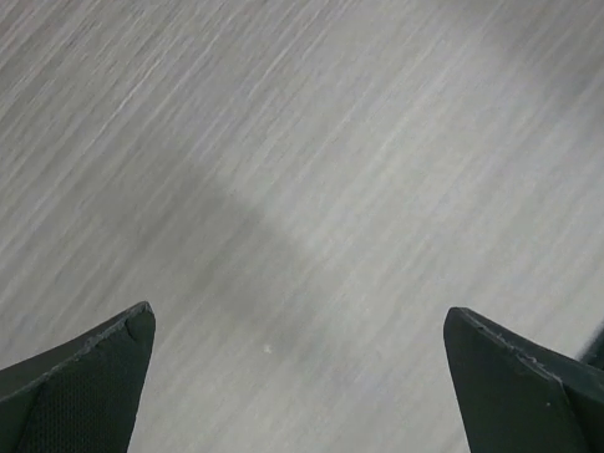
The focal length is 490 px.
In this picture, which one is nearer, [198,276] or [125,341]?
[125,341]

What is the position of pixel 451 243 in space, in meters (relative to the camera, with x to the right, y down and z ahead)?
(0.097, 0.011, 0.313)

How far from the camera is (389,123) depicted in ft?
1.01

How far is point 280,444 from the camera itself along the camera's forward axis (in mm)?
297

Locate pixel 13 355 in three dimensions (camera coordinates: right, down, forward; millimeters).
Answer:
(-165, 74, 277)

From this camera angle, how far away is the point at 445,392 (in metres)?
0.31

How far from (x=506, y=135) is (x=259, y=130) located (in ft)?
0.53

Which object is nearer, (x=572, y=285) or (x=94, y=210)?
(x=94, y=210)

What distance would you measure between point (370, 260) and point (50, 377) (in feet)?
0.77

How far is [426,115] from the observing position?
312 mm

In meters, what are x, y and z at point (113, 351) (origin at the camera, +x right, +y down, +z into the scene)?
(-0.046, 0.031, 0.119)

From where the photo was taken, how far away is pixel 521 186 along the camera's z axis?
1.052 ft

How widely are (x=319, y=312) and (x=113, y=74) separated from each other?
18.4cm

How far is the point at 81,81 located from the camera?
0.932ft

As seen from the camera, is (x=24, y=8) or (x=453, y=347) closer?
(x=453, y=347)

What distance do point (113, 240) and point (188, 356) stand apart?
8.1cm

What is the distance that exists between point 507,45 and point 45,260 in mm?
314

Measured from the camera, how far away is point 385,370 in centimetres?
30.6

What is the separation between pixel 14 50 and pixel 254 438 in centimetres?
26.4

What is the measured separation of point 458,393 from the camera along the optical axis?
5.37 inches

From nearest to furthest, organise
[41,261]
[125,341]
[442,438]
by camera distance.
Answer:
[125,341]
[41,261]
[442,438]

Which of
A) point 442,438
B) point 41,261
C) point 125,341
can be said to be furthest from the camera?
point 442,438

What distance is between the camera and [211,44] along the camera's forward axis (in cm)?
29.4
